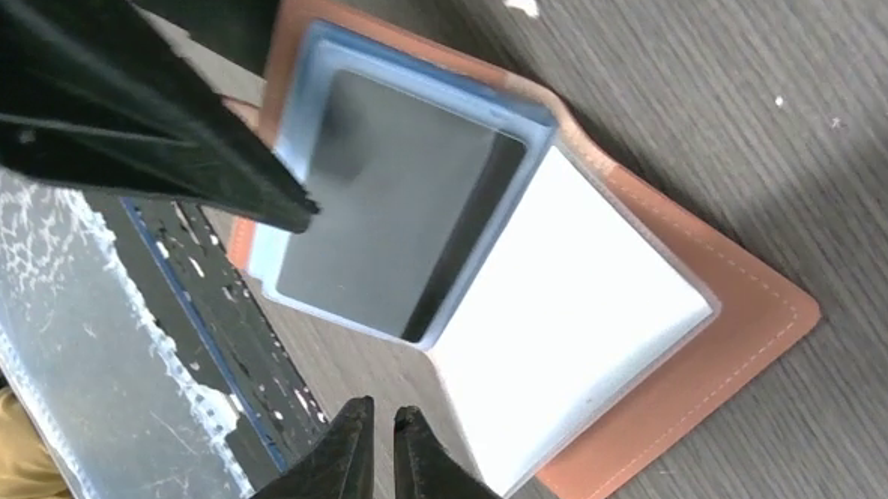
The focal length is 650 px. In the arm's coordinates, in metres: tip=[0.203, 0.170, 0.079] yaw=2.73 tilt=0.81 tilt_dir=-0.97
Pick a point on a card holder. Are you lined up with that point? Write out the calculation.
Card holder: at (767, 313)
Where the gripper would land if lowered straight down: (519, 328)
Error right in the picture ≈ 0.059 m
Error up in the picture ≈ 0.020 m
Picture right, in the arm's axes = (cos(yaw), sin(yaw)) = (cos(2.73), sin(2.73)) = (-0.916, 0.400)
Picture up, in the arm's axes = (-sin(yaw), cos(yaw)) = (-0.400, -0.916)
Move = error right × picture right + error up × picture up = 0.059 × (-0.916, 0.400) + 0.020 × (-0.400, -0.916) = (-0.062, 0.005) m
Target = tip + move = (0.203, 0.170) + (-0.062, 0.005) = (0.141, 0.175) m
Distance to move = √((-0.062)² + 0.005²) = 0.062 m
Lined up (within 0.02 m)? 0.062 ≥ 0.02, so no
